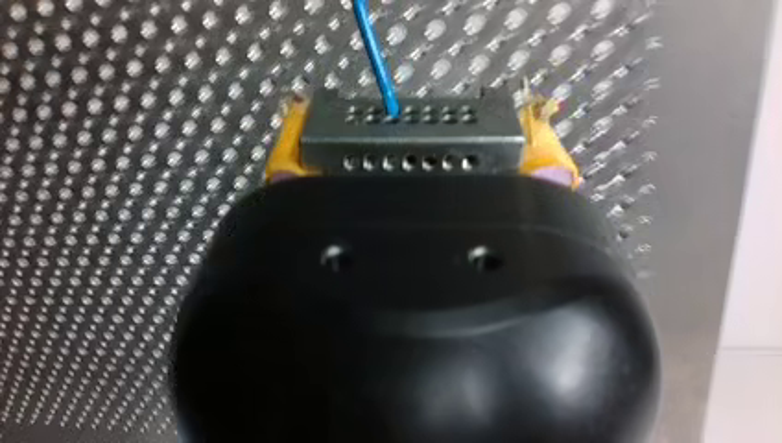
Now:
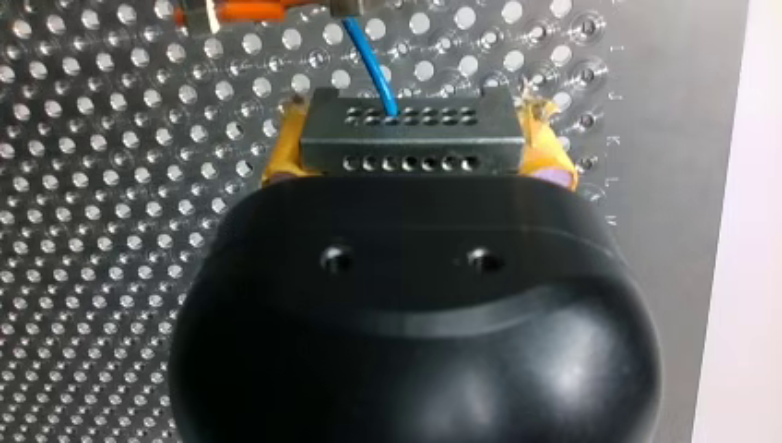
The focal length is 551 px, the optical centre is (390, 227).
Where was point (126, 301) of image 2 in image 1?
[174, 160]
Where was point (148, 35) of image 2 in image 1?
out of view
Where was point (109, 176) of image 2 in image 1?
[149, 28]
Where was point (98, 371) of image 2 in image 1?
[153, 232]
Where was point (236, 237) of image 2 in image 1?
on the gripper
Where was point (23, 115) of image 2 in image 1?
out of view
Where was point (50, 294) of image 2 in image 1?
[102, 156]
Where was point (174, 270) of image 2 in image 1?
[218, 126]
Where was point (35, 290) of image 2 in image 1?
[88, 153]
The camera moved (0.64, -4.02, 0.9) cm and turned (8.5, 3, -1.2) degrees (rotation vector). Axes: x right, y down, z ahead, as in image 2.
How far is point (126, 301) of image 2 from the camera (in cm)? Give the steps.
Same point in image 1: (174, 160)
Lens distortion: small
Without the rotation = (174, 160) rotated by (-8.5, -3, 1.2) degrees = (142, 237)
Shift in y = 237 − 301 = -64 px
Pixels from centre = 237 − 227 = 10 px
Depth = (focal length × move down − pixels from centre × move ahead) ÷ shift = (551 × (-4.02) − 10 × 0.9) ÷ (-64) = (-2215.02 − 9) ÷ (-64) = -2224.02 ÷ (-64) = 34.8 cm
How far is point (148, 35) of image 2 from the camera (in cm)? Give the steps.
Same point in image 1: out of view, so can't triangulate
Depth ≈ 27.3 cm
